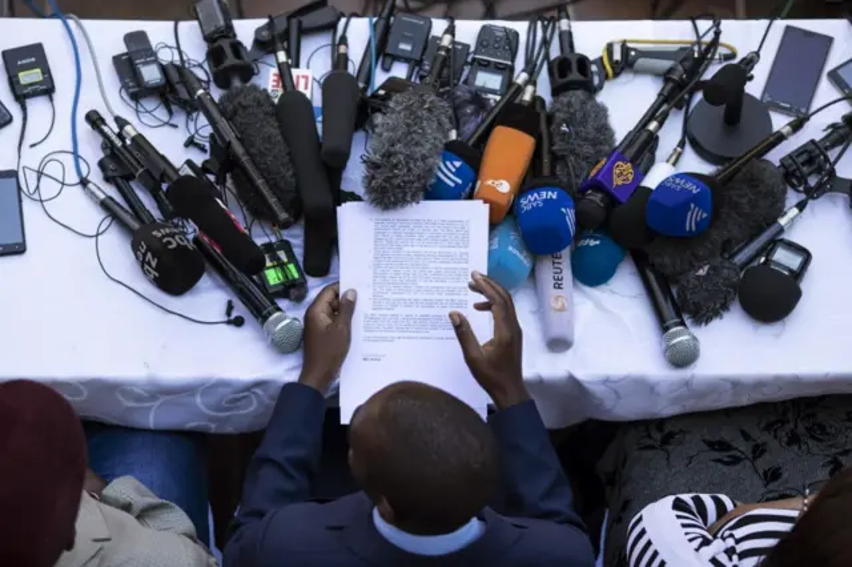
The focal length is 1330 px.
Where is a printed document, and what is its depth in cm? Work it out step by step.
Position in the image: (412, 297)
Edges: (404, 379), (425, 201)
Apparent span = sqrt((425 - 404)^2 + (379 - 201)^2) = 179 px
True span: about 24.8 cm
Depth = focal length * true span / apparent span = 1330 * 24.8 / 179 = 184.3 cm
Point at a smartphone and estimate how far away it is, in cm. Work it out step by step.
Position in the image: (796, 71)
Edges: (782, 111), (811, 32)
Apparent span = sqrt((811 - 782)^2 + (111 - 32)^2) = 84 px
True span: about 13.0 cm
Depth = focal length * true span / apparent span = 1330 * 13.0 / 84 = 205.8 cm
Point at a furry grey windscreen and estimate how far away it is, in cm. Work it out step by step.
Position in the image: (727, 222)
Edges: (660, 272), (782, 176)
Apparent span = sqrt((782 - 660)^2 + (272 - 176)^2) = 155 px
True span: about 22.1 cm
Depth = focal length * true span / apparent span = 1330 * 22.1 / 155 = 189.6 cm
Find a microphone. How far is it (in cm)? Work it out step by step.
Position in the image: (308, 171)
Edges: (281, 48), (326, 274)
Apparent span = sqrt((326 - 281)^2 + (274 - 48)^2) = 230 px
True span: about 33.0 cm
Depth = focal length * true span / apparent span = 1330 * 33.0 / 230 = 190.8 cm
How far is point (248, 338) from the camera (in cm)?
185.7
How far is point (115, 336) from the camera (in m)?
1.851
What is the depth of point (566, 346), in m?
1.859
